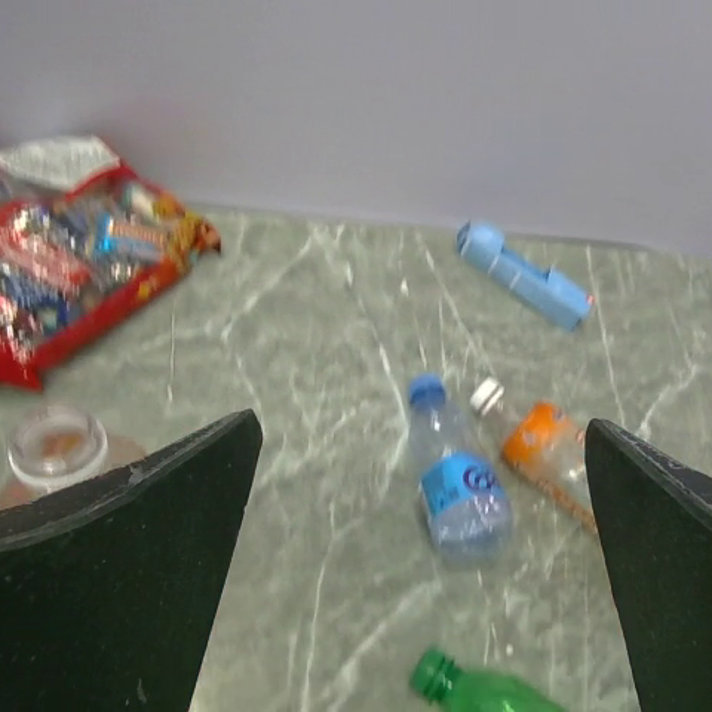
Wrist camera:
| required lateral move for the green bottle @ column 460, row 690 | right |
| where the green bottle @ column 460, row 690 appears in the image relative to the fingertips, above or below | below |
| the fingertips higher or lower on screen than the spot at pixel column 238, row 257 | lower |
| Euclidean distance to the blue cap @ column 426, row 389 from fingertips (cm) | 36.0 |
